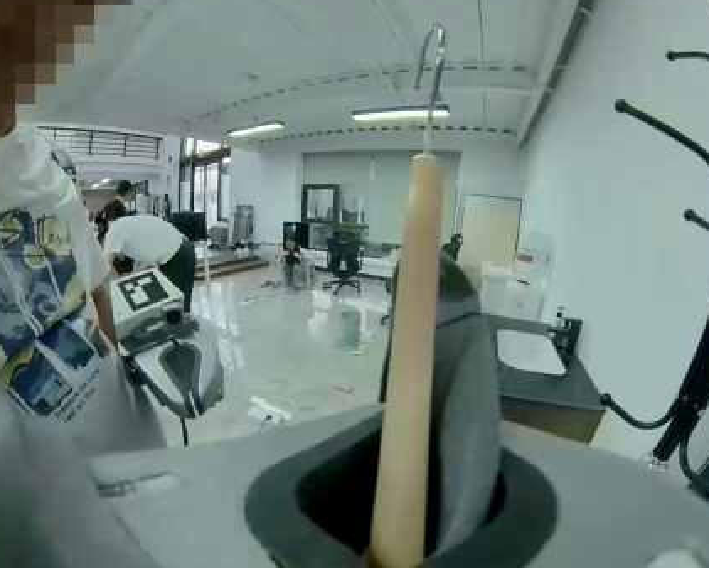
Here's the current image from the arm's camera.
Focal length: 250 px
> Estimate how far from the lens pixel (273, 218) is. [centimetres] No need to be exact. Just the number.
530
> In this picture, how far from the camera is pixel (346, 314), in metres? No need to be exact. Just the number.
2.56
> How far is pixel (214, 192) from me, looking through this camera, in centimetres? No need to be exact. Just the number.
548
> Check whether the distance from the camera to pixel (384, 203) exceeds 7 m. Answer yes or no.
No
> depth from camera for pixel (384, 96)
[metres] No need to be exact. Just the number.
2.74
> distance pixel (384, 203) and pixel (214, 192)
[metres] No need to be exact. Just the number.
3.94
